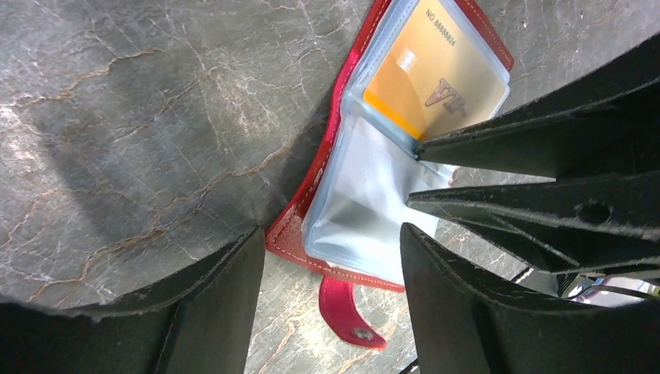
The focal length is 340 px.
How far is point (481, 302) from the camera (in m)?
0.066
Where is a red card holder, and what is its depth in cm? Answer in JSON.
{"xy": [285, 245], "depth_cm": 15.8}
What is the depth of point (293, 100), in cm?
14.1
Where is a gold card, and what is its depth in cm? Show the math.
Pixel: (436, 89)
Edge pixels: (403, 128), (469, 39)
Size in pixels = √((469 − 403)² + (128 − 39)²) = 111 px
Real size ≈ 5.8 cm
Depth = focal length × real size / size in pixels = 340 × 5.8 / 111 = 17.8 cm
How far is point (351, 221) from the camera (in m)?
0.160
